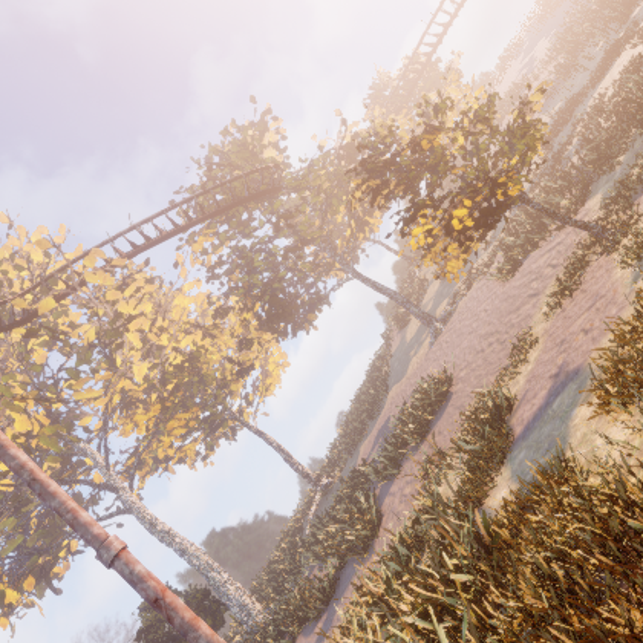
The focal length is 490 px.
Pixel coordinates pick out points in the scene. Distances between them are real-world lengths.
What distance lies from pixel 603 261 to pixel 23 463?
14.1 meters

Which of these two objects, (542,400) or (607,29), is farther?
(607,29)

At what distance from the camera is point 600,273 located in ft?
43.0

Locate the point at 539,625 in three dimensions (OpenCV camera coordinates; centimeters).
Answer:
(241, 335, 586)

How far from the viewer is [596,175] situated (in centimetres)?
1804

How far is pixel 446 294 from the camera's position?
34698 mm

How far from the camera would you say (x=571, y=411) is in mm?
9040

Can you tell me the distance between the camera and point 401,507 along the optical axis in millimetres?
17890

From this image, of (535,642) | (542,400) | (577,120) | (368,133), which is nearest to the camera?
(535,642)

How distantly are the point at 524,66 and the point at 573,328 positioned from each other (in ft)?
151

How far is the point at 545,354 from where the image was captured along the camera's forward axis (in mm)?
13742

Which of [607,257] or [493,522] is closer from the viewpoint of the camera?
[493,522]

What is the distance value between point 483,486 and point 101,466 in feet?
89.9

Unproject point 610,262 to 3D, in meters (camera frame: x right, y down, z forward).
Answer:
(7.34, -1.56, 12.85)

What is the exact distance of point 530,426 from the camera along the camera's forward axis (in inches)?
433

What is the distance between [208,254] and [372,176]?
21254 mm

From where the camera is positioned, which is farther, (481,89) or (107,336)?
(107,336)

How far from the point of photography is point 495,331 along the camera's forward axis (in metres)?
19.4

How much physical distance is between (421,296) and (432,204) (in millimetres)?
28149

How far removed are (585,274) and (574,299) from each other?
3.10 ft

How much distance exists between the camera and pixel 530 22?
59.7 m

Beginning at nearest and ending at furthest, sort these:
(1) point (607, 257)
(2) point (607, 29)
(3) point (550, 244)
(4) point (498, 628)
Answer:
(4) point (498, 628), (1) point (607, 257), (3) point (550, 244), (2) point (607, 29)

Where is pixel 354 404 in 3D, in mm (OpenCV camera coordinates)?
(2598, 6747, 41378)
